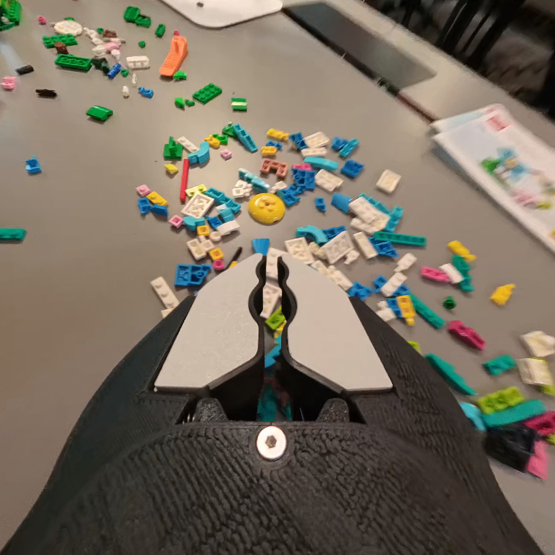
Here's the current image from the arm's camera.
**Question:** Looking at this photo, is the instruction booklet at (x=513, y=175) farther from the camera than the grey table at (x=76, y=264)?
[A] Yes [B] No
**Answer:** A

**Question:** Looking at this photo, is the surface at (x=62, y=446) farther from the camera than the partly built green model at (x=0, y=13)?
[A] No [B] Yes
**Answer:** A

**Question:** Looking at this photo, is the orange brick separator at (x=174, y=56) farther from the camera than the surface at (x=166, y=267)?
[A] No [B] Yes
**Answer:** B

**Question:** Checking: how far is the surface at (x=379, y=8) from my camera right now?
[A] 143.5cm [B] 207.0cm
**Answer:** B

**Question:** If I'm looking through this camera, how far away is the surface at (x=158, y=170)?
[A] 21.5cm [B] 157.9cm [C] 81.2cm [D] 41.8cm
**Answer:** A

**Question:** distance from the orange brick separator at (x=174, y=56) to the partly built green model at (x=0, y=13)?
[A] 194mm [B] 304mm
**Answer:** A

